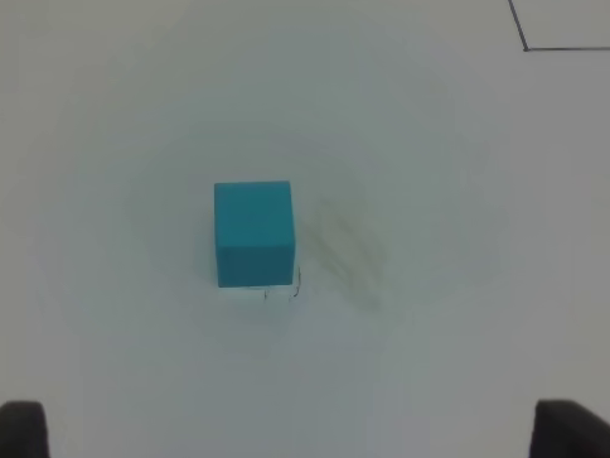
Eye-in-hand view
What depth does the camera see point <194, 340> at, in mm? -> 376 mm
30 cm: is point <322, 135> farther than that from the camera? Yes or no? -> Yes
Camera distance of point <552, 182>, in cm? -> 43.7 cm
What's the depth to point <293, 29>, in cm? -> 50.3 cm
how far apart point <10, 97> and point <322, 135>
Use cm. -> 19.1 cm
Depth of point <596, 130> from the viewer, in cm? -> 46.0 cm
